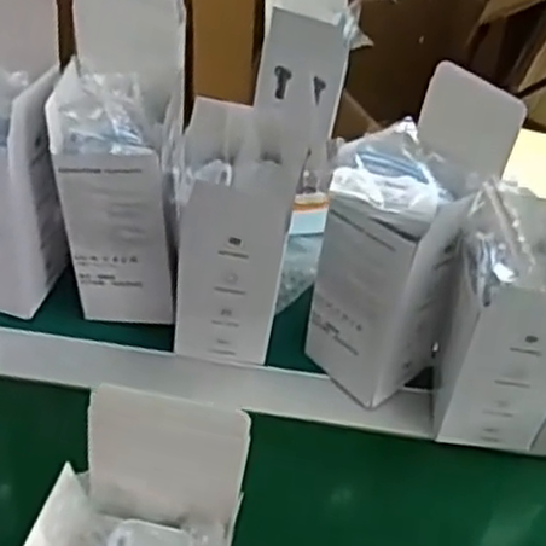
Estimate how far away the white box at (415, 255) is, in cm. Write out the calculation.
Edges: (458, 66), (334, 382)
Actual size ≈ 24.1 cm
Size in the image = √((458 − 334)² + (382 − 66)²) = 339 px
Focal length ≈ 890 px
Distance = focal length × actual size ÷ size in the image = 890 × 24.1 ÷ 339 = 63.3 cm
